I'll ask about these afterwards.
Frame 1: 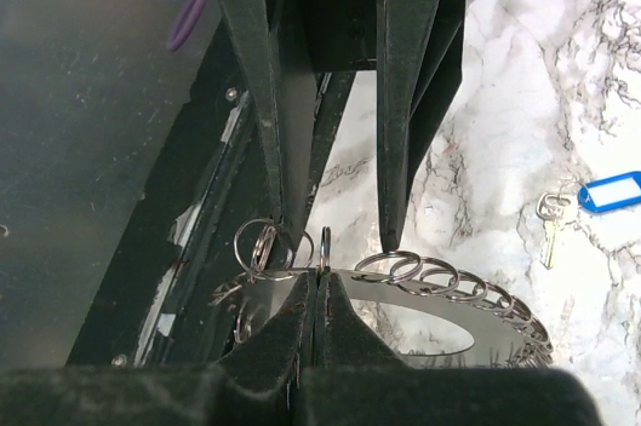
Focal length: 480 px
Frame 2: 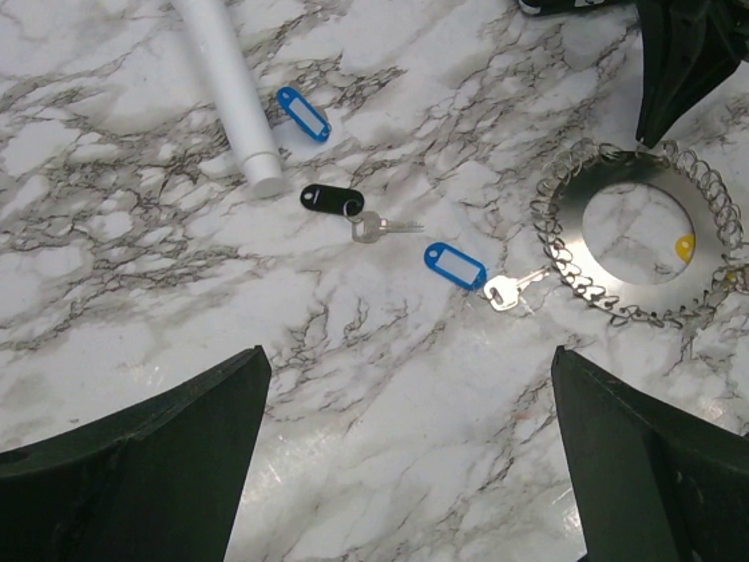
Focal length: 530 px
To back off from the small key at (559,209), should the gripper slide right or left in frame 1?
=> left
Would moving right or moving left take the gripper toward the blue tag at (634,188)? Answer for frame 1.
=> right
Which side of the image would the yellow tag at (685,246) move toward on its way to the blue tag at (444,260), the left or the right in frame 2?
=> left
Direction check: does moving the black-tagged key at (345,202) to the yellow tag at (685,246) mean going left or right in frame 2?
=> right
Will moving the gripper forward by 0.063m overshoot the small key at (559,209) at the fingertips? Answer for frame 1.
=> No.
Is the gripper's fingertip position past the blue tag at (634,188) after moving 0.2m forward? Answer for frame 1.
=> Yes.
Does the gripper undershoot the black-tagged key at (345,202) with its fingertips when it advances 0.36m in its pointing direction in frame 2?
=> No.
